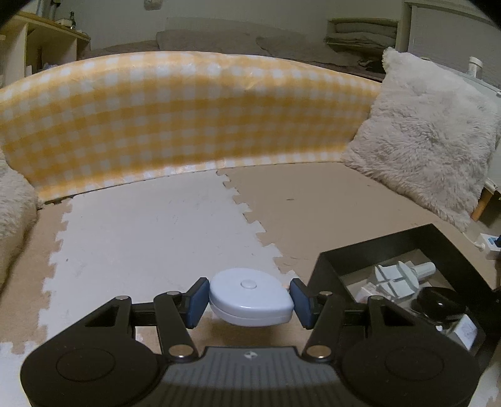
Find the true width of the white tape measure at (250, 302).
=> roughly 49 mm
between the white tape measure at (250, 302) and the floor mat at (150, 238) which is further from camera
=> The farther one is the floor mat.
How far away does the black box at (326, 275) sit from the point where this was shot?
=> I'd estimate 177 mm.
Tell me the distance from the viewpoint to the checked cushion at (187, 119).
=> Approximately 342 mm.
